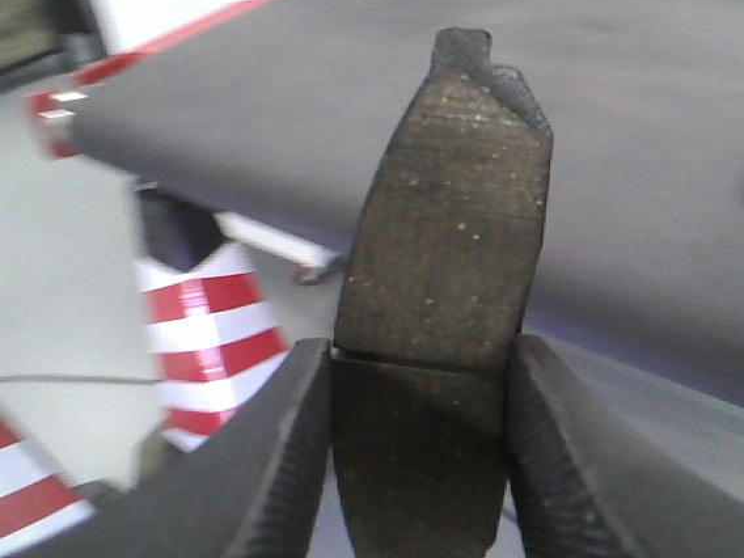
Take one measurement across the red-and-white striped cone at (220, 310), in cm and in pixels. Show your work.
Actual span ≈ 16.8 cm
Edges: (149, 321), (266, 303)
Span in the image = √((266 - 149)² + (321 - 303)²) = 118 px
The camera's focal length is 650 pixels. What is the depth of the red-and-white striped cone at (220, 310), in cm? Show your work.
Distance = focal length × actual span / span in the image = 650 × 16.8 / 118 = 92.5 cm
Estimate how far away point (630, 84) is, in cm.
71.6
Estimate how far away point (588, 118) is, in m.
0.665
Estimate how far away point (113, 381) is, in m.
1.467
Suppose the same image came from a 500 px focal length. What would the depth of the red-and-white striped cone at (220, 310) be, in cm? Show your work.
Distance = focal length × actual span / span in the image = 500 × 16.8 / 118 = 71.2 cm
